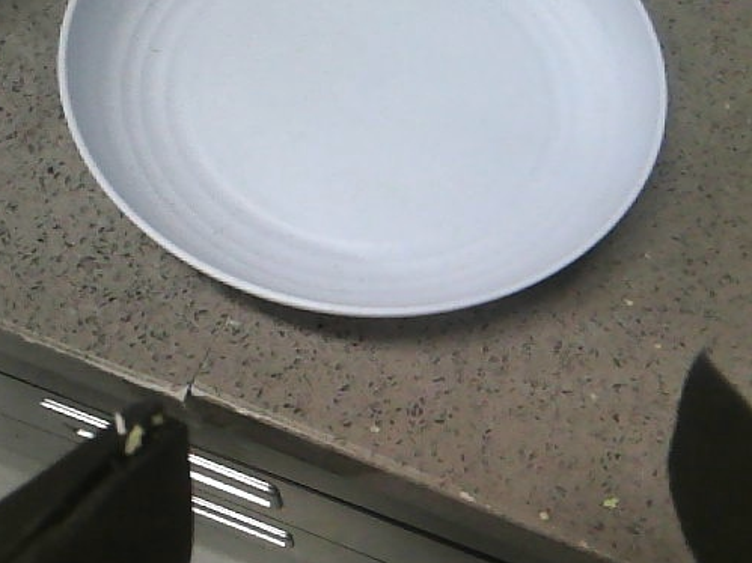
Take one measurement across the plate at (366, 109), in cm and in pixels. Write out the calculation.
Physical span ≈ 21.7 cm
Edges: (65, 109), (665, 109)
Span in pixels = 665 − 65 = 600 px
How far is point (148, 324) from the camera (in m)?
0.25
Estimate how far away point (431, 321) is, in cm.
26.5
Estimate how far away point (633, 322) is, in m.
0.27
